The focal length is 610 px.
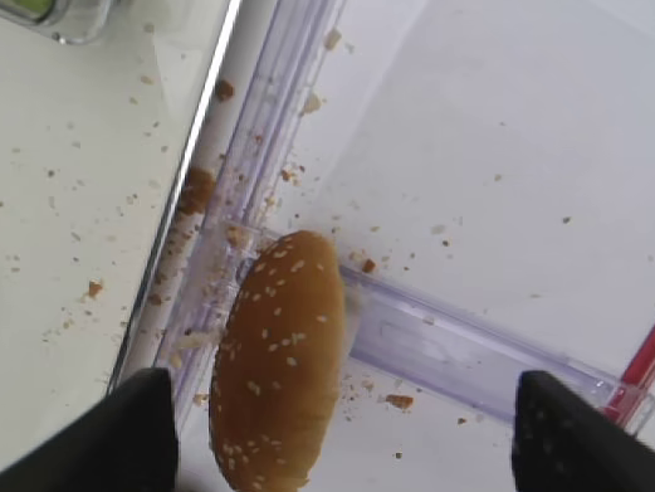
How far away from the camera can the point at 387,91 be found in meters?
0.22

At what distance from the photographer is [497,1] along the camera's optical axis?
0.20m

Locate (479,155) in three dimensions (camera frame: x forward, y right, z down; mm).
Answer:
(219, 55, -32)

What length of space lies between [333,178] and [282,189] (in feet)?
0.07

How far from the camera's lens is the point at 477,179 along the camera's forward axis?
0.22m

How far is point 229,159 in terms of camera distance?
0.757 feet

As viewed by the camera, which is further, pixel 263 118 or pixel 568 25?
pixel 263 118

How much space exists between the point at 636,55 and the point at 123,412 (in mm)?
193

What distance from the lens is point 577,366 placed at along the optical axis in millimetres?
237

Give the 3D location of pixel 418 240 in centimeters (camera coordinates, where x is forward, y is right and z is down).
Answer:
(23.1, 3.4, -0.2)

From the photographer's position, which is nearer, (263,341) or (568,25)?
(263,341)

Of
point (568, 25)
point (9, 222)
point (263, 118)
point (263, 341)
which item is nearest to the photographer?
point (263, 341)

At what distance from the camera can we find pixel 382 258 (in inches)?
9.23

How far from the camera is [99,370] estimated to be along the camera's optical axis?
261 millimetres

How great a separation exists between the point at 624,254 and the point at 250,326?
0.14 meters

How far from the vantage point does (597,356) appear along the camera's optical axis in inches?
9.24

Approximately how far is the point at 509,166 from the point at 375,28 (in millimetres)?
68

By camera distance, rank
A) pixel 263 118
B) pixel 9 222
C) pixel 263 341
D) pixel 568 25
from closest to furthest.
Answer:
pixel 263 341, pixel 568 25, pixel 263 118, pixel 9 222

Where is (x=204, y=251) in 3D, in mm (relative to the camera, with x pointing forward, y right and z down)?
(243, -48, 2)

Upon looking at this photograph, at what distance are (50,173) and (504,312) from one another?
181 millimetres

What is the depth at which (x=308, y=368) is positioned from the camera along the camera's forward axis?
16.3cm

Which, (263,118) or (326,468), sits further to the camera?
(326,468)

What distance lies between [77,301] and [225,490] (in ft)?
0.34
